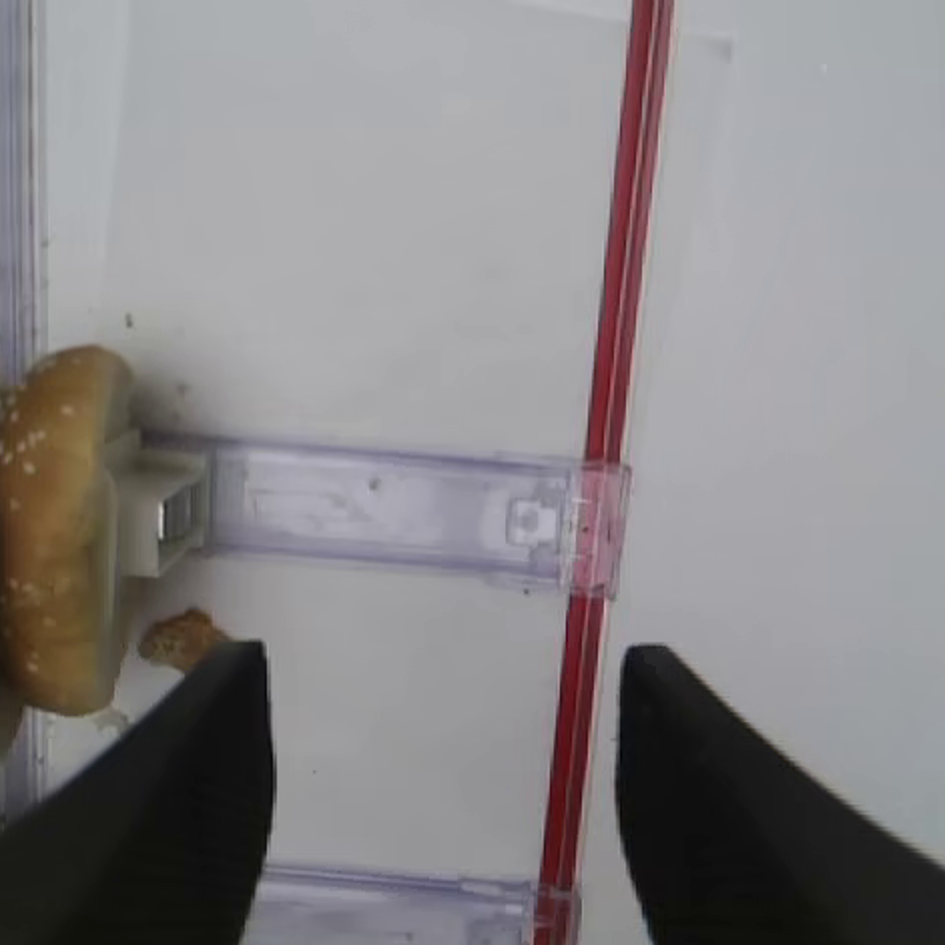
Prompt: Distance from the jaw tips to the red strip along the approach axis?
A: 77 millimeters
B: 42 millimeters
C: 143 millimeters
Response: C

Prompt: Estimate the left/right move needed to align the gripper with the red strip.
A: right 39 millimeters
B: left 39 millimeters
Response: A

